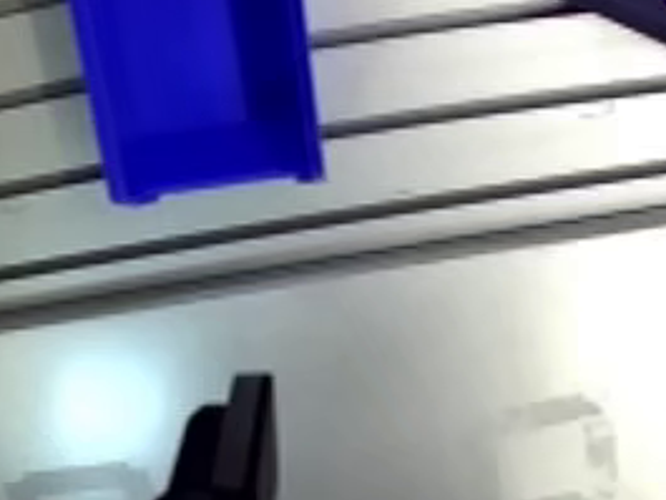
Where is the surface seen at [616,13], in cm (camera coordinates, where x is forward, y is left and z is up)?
(47.8, -14.8, 12.4)

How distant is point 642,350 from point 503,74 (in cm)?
19.5

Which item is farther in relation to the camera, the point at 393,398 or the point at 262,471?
the point at 393,398

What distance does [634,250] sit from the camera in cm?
53.9

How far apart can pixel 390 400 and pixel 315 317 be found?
74 mm

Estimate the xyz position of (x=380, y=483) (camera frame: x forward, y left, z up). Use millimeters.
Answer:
(602, -30, -148)

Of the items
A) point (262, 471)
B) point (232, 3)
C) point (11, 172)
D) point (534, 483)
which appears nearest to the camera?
point (262, 471)

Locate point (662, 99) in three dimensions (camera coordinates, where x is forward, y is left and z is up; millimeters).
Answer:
(511, -183, 85)

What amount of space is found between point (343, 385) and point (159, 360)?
10.9 centimetres

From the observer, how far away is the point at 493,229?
1.781 feet

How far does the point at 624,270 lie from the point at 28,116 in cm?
34.6

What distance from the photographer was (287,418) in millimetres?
577

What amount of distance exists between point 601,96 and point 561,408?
0.196 metres

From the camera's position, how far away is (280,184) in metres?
0.524

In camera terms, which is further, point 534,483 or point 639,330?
point 534,483

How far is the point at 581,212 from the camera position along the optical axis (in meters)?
0.540

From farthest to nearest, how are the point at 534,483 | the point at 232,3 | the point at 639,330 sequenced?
1. the point at 534,483
2. the point at 639,330
3. the point at 232,3

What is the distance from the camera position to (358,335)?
0.555 meters

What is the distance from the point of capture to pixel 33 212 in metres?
0.524

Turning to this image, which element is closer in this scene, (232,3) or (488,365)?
(232,3)

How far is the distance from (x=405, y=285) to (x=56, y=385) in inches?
8.54

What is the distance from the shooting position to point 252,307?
1.783ft

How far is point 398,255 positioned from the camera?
542 millimetres
